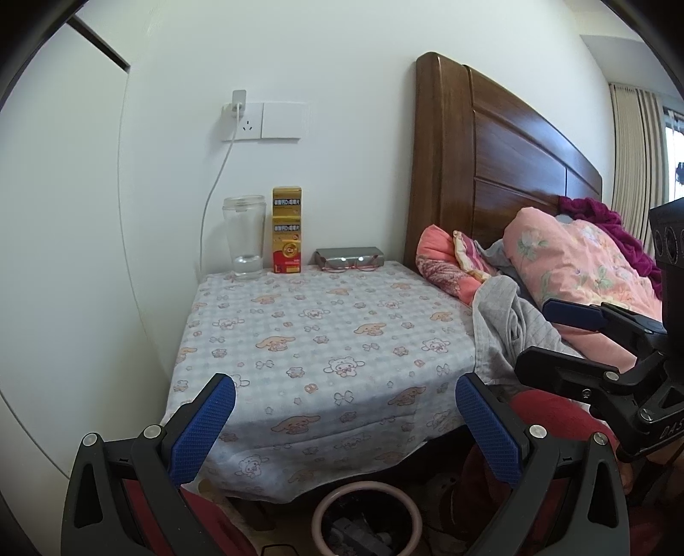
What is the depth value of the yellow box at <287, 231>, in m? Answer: 0.505 m
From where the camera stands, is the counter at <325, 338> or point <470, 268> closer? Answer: the counter at <325, 338>
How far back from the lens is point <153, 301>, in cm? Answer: 49.2 cm
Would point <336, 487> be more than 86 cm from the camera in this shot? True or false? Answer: false
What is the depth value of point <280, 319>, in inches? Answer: 14.6 in
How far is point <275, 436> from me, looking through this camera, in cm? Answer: 23.8 cm
